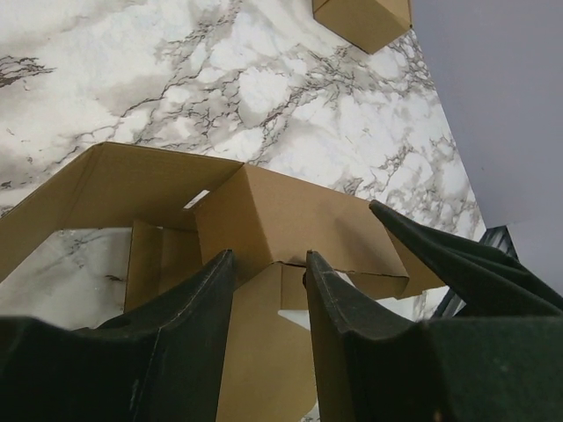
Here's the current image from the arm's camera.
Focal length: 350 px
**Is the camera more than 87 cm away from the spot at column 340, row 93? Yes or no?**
No

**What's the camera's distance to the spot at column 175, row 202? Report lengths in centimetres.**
20.0 cm

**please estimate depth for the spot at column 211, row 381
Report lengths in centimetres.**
10.2 cm

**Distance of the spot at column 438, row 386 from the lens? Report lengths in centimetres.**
3.1 cm

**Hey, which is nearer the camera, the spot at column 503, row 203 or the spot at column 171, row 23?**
The spot at column 171, row 23

